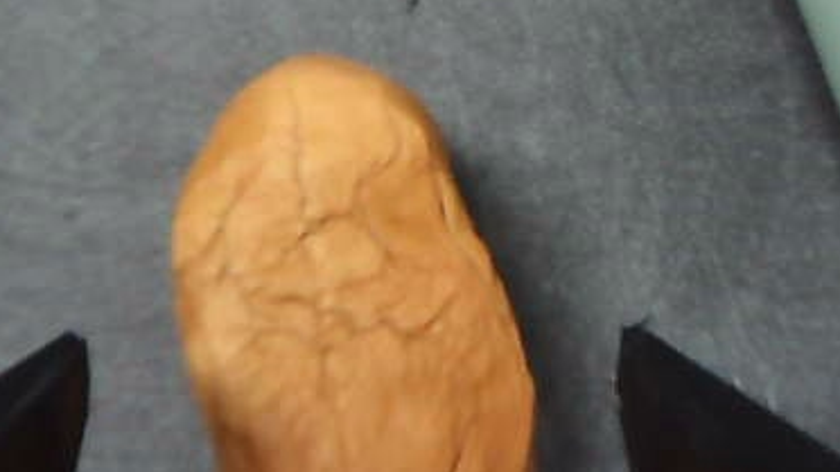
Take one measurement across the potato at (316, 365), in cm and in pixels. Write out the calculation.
Physical size ≈ 4.9 cm
Edge pixels: (194, 398), (513, 314)
Size in the image = √((513 - 194)² + (398 - 314)²) = 330 px
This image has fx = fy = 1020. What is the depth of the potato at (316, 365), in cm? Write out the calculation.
Distance = focal length × physical size / size in the image = 1020 × 4.9 / 330 = 15.1 cm
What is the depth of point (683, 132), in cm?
20.6
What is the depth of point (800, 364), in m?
0.191
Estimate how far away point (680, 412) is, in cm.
10.0
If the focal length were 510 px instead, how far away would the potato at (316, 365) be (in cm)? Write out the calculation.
Distance = focal length × physical size / size in the image = 510 × 4.9 / 330 = 7.6 cm
